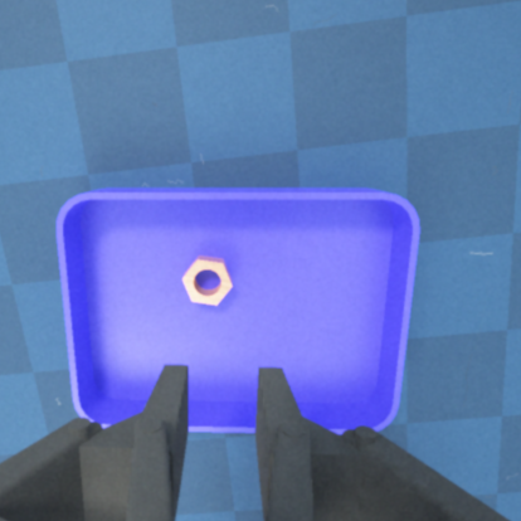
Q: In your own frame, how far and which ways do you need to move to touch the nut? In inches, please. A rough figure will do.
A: left: 0 in, up: 0 in, forward: 3 in
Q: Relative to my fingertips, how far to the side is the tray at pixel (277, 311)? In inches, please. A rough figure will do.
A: right: 1 in
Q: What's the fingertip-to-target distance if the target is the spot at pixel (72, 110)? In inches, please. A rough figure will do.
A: 6 in
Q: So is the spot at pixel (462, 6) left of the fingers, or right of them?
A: right
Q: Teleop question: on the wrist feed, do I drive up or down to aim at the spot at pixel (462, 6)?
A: up
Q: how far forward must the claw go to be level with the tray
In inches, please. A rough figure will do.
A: 3 in
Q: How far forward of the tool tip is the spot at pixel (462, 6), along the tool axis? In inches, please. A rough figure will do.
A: 3 in
